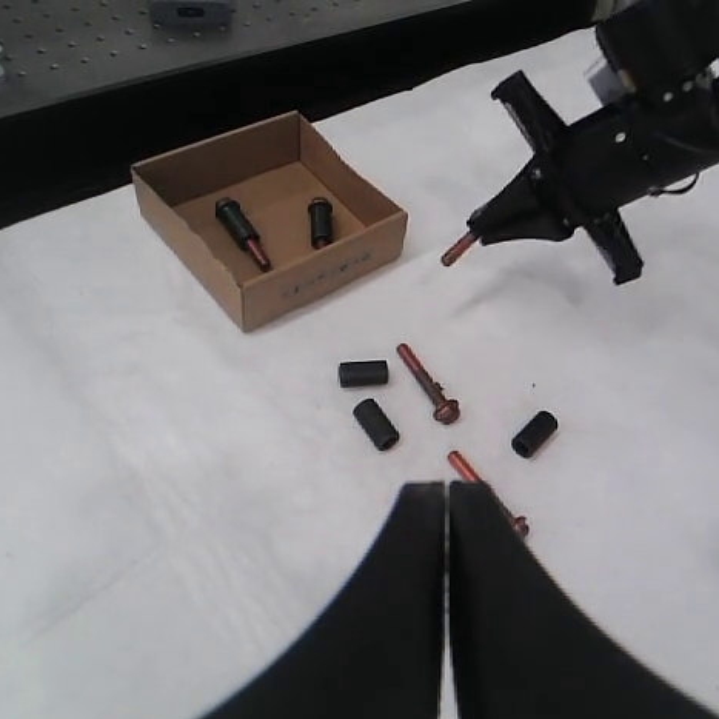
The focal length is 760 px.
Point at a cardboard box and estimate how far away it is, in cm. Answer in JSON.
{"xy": [271, 165], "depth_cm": 64.1}
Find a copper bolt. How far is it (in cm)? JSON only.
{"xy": [470, 239], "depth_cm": 49.8}
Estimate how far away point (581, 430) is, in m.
0.538
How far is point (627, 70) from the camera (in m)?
0.403
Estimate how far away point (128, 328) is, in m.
0.528
